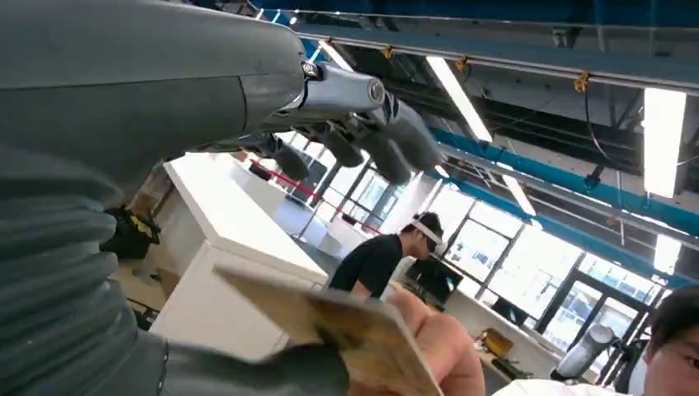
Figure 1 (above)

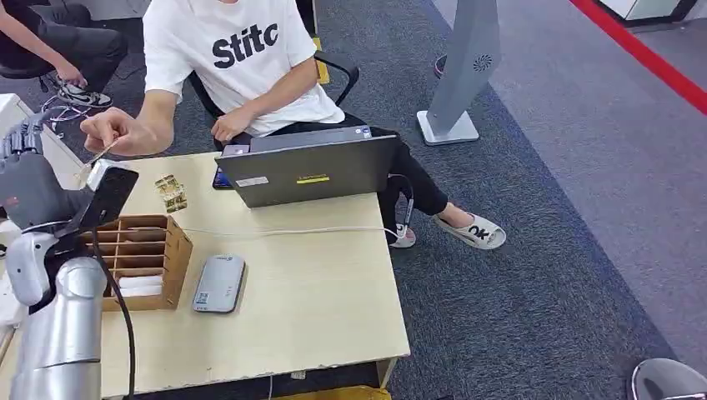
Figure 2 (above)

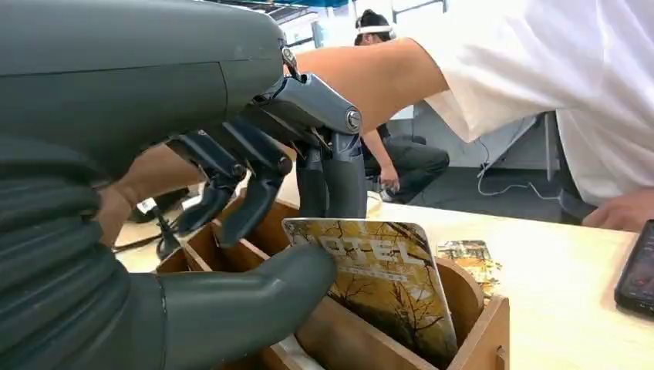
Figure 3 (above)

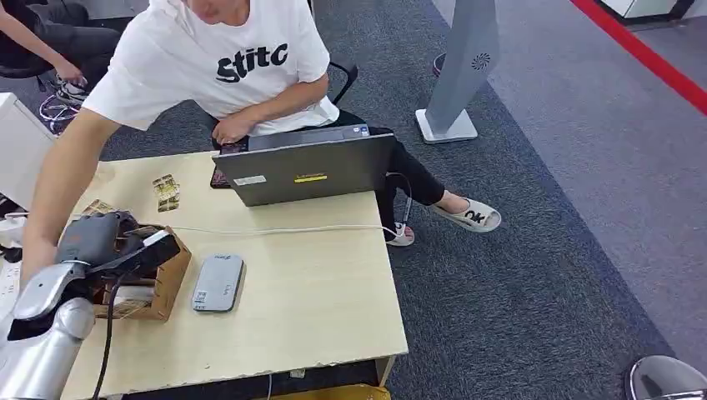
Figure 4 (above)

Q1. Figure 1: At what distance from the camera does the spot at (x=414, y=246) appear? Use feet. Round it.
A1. About 7 feet

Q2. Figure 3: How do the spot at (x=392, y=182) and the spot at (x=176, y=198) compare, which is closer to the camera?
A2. The spot at (x=176, y=198)

